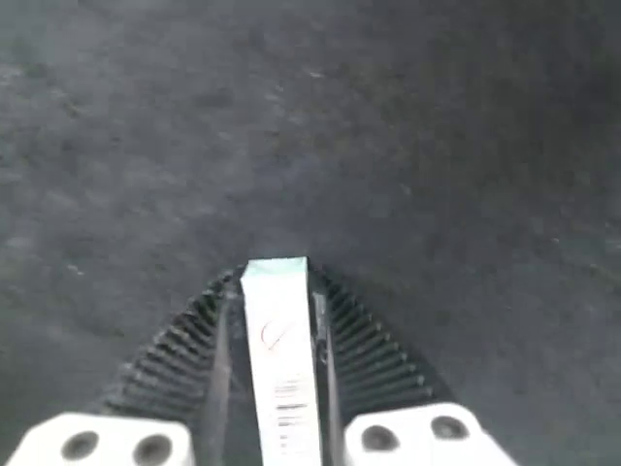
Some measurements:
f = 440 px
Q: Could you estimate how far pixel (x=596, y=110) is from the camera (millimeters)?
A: 115 mm
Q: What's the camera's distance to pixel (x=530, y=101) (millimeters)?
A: 114 mm
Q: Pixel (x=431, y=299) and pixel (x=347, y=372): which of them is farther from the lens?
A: Pixel (x=431, y=299)
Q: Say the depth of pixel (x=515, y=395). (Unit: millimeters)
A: 136 mm
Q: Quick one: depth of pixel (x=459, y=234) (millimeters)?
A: 122 mm
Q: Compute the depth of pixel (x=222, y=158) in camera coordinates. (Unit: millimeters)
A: 116 mm
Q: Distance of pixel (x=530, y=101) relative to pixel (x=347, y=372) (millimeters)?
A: 82 mm
